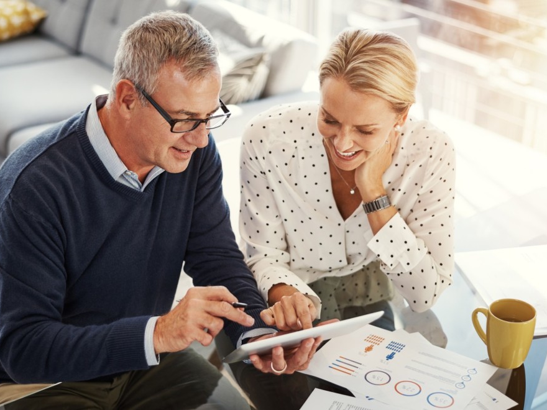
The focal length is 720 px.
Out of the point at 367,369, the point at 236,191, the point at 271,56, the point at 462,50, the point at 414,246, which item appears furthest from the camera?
the point at 462,50

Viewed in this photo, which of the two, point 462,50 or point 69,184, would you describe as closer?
point 69,184

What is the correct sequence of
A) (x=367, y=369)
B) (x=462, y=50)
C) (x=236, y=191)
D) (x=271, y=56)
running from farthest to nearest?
(x=462, y=50)
(x=271, y=56)
(x=236, y=191)
(x=367, y=369)

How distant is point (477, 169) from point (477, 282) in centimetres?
170

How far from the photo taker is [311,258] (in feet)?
5.16

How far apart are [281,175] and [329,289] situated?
264 millimetres

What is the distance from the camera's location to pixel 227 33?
2.99 metres

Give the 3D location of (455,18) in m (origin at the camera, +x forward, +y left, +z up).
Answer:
(3.57, -0.89, 0.92)

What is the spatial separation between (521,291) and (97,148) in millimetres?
869

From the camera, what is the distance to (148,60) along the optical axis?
48.9 inches

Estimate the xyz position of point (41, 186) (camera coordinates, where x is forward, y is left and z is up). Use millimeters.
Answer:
(1261, 413, 34)

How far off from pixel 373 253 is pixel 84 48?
2.58 m

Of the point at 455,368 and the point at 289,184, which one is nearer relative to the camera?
the point at 455,368

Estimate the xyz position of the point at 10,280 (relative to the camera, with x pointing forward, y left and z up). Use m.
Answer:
(1.21, 0.45, -0.13)

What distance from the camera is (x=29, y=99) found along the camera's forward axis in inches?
122

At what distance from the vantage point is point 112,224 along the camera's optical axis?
1.37 meters

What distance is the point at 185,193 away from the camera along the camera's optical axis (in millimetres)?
1473

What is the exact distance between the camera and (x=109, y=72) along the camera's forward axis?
3.44 m

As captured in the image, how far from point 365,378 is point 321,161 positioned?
52 cm

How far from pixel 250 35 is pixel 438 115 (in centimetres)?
127

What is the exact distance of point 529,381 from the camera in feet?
4.10

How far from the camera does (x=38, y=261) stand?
1242 millimetres

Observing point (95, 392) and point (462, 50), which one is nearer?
point (95, 392)
